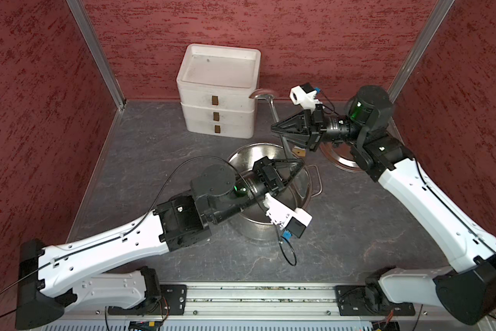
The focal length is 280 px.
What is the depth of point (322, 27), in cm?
99.0
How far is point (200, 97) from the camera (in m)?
0.963
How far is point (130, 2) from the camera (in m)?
0.928
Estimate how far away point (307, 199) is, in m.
0.770
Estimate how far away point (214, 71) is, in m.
0.997
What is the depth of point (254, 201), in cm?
50.2
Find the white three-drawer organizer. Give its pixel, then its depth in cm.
(216, 85), 93.6 cm
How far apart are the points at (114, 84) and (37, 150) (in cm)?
47.6
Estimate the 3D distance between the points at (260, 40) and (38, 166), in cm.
80.9
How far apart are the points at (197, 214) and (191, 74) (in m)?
0.610
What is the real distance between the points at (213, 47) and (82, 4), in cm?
45.3
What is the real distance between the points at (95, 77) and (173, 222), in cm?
84.1
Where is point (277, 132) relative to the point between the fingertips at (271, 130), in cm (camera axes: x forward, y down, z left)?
-1.3, 0.4, -1.0
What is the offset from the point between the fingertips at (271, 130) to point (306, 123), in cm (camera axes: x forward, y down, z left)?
-2.0, -1.5, -6.9
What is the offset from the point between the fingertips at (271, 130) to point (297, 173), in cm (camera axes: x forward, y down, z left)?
-5.2, 8.3, -4.3
